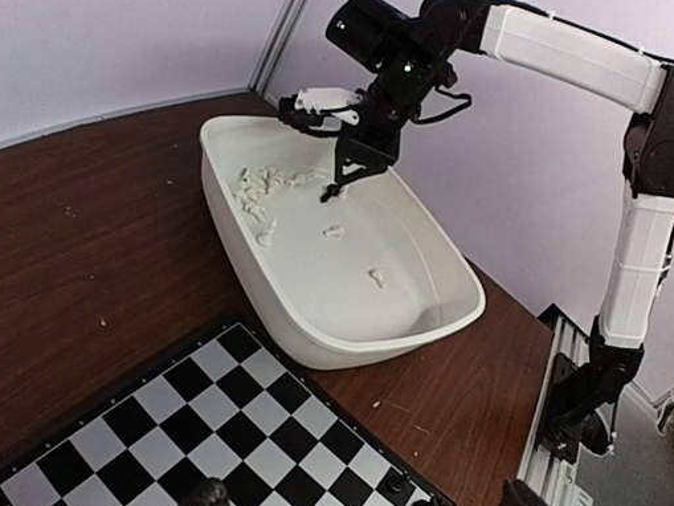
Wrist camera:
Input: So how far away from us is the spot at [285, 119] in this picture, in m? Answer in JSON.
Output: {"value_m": 0.486}
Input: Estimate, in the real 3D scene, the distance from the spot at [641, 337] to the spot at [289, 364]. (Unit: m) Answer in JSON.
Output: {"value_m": 0.397}
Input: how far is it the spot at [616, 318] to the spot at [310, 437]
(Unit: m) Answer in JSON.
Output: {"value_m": 0.358}
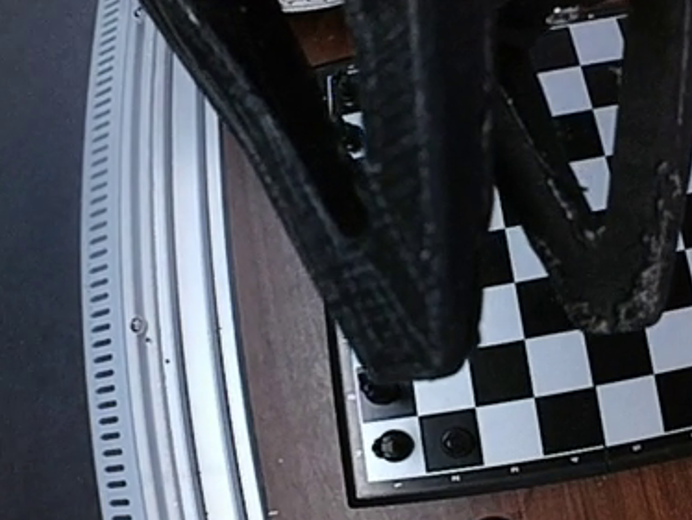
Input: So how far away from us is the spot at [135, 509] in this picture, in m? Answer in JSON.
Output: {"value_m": 0.385}
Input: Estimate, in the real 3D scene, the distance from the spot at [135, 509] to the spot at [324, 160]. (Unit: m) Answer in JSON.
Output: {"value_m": 0.385}
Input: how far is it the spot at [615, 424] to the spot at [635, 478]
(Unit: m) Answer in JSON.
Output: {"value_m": 0.037}
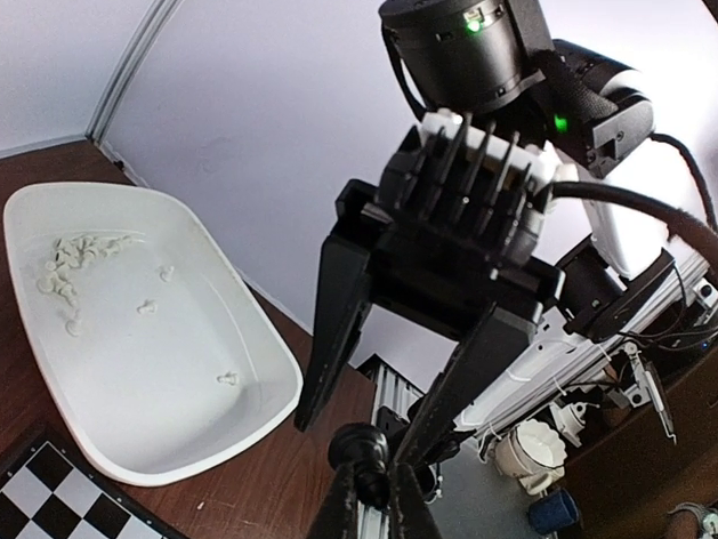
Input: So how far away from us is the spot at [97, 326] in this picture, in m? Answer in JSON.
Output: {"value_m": 0.358}
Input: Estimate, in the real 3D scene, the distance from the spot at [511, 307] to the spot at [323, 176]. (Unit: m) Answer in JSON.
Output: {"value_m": 0.513}
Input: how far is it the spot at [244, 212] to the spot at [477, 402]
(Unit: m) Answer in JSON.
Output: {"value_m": 0.482}
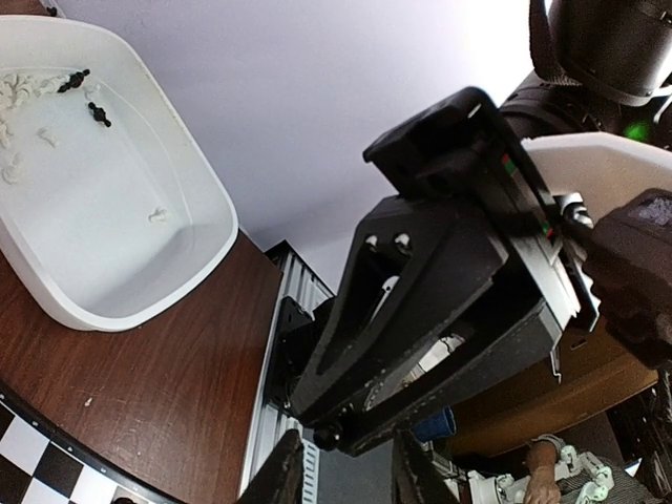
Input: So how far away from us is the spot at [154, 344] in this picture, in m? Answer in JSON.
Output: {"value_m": 0.322}
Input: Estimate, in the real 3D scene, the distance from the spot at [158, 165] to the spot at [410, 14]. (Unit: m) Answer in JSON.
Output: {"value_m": 0.409}
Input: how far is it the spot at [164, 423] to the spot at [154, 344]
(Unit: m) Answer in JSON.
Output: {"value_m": 0.082}
